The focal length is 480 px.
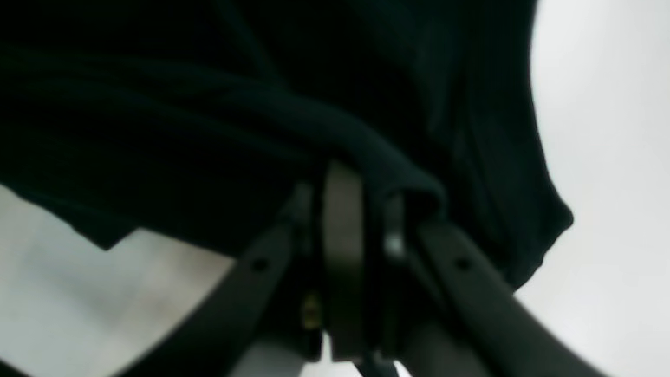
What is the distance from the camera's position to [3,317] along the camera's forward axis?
298 mm

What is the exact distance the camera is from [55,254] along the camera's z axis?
293 mm

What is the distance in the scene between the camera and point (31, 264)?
29.8cm

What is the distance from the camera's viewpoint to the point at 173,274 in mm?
268

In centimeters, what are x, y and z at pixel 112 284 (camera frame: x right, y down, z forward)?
(-12.8, 5.6, 27.9)

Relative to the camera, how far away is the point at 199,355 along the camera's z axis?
6.2cm

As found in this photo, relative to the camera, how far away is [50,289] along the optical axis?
29.1cm

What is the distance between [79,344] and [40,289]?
0.044 meters

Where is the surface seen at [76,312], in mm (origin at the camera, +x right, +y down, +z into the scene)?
(-151, 73, 283)

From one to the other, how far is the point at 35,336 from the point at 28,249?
0.175 feet

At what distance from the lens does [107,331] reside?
0.902 feet

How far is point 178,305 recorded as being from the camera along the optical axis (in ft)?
0.869

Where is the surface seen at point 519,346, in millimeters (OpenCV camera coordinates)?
(25, 21, 62)

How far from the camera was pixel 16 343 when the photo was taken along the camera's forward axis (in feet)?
0.957
